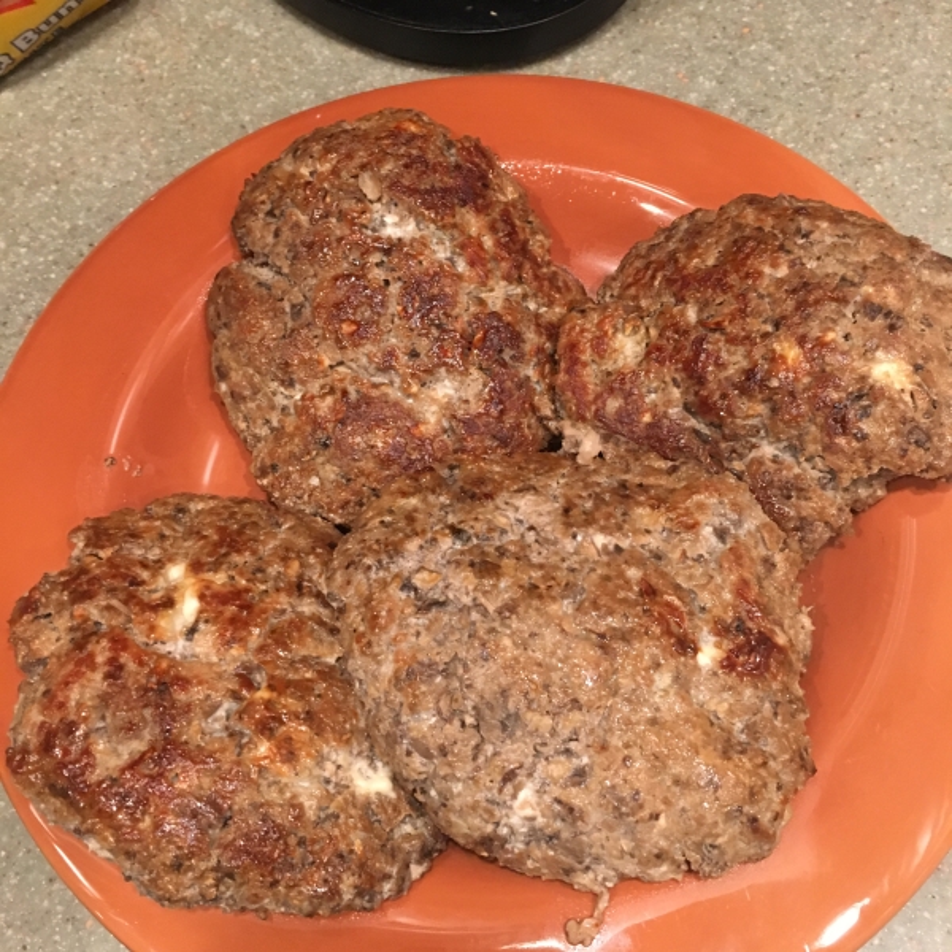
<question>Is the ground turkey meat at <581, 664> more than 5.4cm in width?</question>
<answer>Yes</answer>
